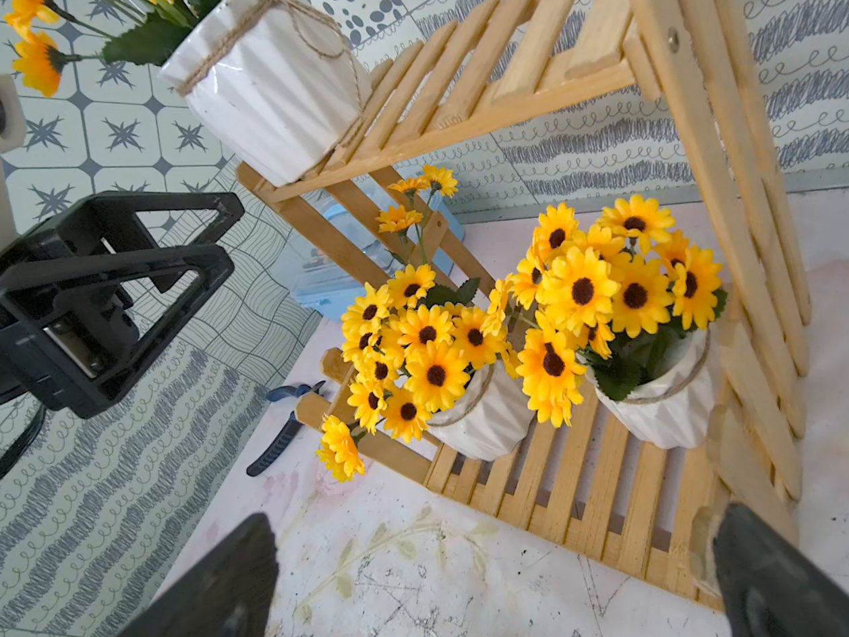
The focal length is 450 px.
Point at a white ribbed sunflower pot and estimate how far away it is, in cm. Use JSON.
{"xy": [264, 69], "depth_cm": 23.3}
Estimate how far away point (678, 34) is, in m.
0.137
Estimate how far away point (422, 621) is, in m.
0.372
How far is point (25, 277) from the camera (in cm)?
18.3
